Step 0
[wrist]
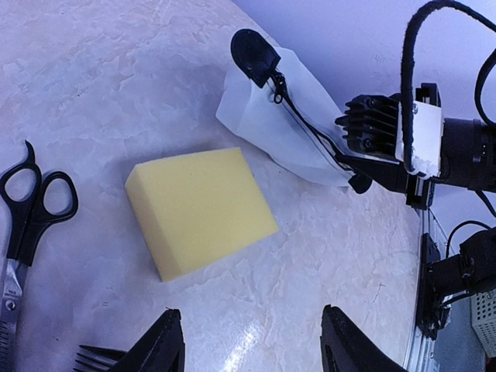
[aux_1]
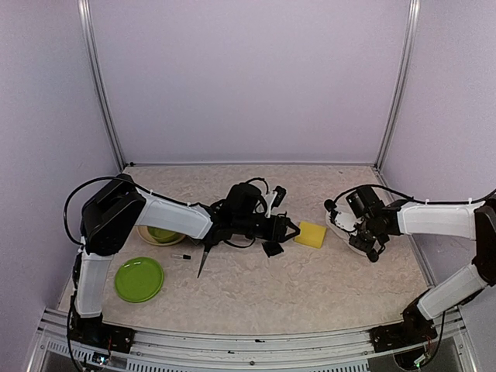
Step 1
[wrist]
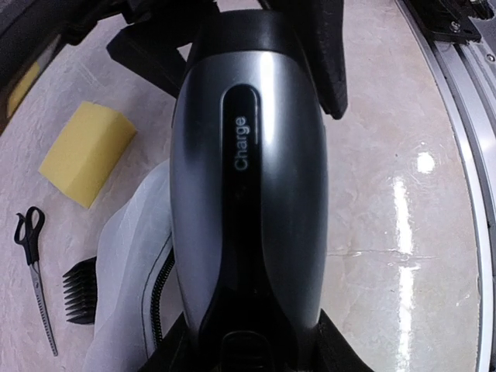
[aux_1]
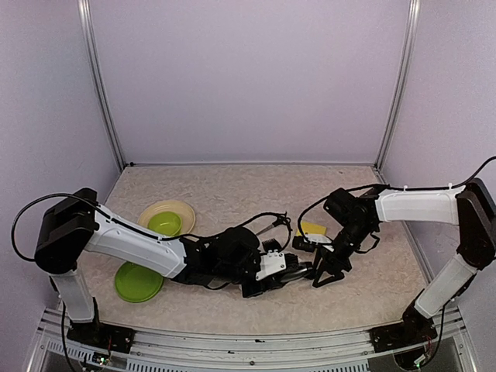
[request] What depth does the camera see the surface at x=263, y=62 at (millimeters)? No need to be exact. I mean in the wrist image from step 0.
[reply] 170 mm.
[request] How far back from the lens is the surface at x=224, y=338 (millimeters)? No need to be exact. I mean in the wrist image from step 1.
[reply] 60 mm.
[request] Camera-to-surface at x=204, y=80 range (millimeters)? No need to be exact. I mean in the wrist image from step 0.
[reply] 269 mm.
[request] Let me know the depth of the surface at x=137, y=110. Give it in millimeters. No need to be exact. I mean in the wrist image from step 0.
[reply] 203 mm.
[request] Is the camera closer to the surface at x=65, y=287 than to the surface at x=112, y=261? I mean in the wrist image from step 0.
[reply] Yes.
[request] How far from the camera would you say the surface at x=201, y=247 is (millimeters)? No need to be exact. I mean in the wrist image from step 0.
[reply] 152 mm.
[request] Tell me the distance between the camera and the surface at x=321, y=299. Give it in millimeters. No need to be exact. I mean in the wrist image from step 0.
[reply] 227 mm.
